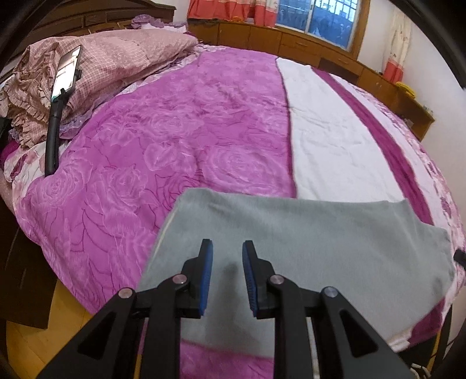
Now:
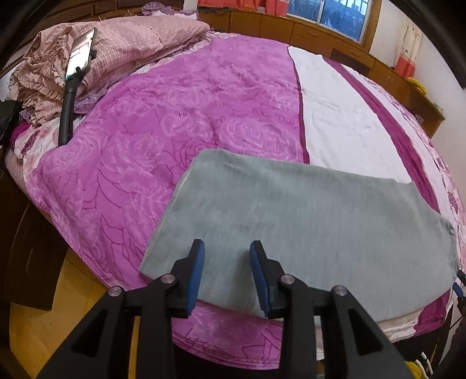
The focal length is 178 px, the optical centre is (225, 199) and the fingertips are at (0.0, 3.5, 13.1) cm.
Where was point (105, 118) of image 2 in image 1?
[89, 147]
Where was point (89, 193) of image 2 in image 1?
[76, 235]
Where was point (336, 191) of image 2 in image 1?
[324, 223]
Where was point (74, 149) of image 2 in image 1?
[59, 183]
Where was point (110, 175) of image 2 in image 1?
[94, 216]
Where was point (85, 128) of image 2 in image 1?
[69, 158]
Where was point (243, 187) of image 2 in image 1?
[227, 227]
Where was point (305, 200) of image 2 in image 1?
[292, 236]
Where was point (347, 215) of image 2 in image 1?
[335, 247]
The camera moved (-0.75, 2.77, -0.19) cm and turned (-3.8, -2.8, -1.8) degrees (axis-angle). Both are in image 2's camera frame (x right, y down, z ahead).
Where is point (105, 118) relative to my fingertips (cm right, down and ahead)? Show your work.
In image 1: (89, 147)
Lens distortion: too large to triangulate
Depth ≈ 21.3 cm
Right of the camera ≈ -18.7 cm
Down from the camera ≈ -12.7 cm
Offset = (right, down, depth) − fingertips = (-18.7, -12.7, 21.3) − (0.0, 3.5, 13.1) = (-18.7, -16.2, 8.2) cm
Is that point where the fingertips would close? no
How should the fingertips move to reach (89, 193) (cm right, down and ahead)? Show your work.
In image 1: (76, 235)
Lens distortion: too large to triangulate
Depth ≈ 14.0 cm
Right of the camera ≈ -13.4 cm
Down from the camera ≈ -0.5 cm
Offset = (right, down, depth) − fingertips = (-13.4, -0.5, 14.0) − (0.0, 3.5, 13.1) = (-13.4, -4.0, 0.9) cm
Is that point where the fingertips would close? no
